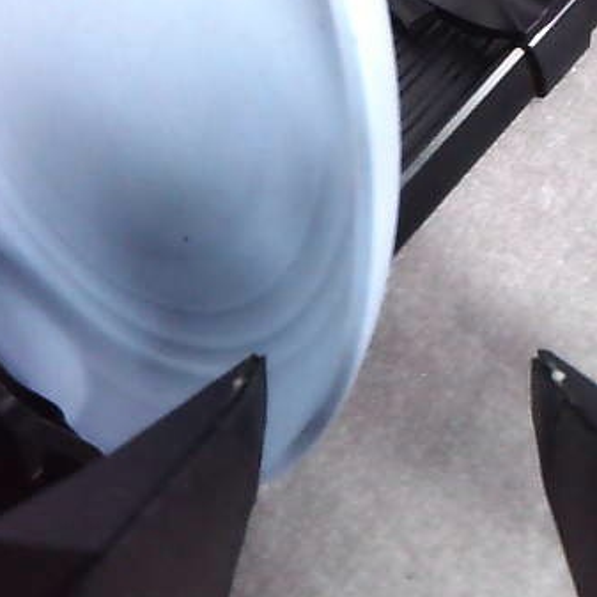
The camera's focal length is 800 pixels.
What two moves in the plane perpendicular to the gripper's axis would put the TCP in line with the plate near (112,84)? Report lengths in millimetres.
Go 52 mm left and 43 mm up.

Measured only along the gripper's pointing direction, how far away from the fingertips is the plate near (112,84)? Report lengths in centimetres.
3.2 cm forward.

